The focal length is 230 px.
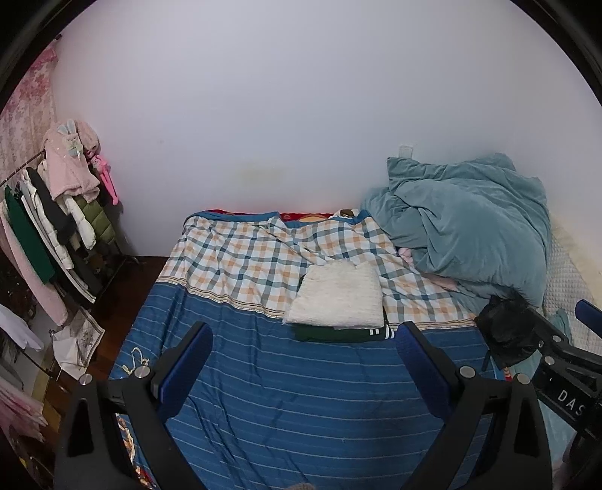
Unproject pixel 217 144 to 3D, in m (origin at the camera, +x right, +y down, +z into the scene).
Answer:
(-0.569, -0.737, 1.346)

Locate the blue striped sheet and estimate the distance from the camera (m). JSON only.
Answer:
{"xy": [301, 407], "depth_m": 0.699}

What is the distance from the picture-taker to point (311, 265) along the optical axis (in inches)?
49.38

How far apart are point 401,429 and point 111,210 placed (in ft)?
8.990

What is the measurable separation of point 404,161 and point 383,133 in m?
0.235

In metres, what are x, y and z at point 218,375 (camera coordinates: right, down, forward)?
(-0.335, 0.479, 0.790)

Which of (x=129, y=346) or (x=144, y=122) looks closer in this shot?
(x=129, y=346)

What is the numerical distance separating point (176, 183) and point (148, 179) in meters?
0.292

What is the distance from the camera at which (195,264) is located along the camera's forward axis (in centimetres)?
124.9

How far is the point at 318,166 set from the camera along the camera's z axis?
4.668 ft

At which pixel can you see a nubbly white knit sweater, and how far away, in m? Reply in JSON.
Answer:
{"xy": [339, 298], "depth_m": 0.947}

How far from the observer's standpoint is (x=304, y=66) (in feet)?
3.256

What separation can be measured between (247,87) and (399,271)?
1367 mm

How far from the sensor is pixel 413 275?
1.101 m

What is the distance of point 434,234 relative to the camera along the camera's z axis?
1004 millimetres

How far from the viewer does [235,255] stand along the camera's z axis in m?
1.324

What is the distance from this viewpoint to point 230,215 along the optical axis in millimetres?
1602

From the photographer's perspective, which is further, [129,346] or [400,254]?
[400,254]
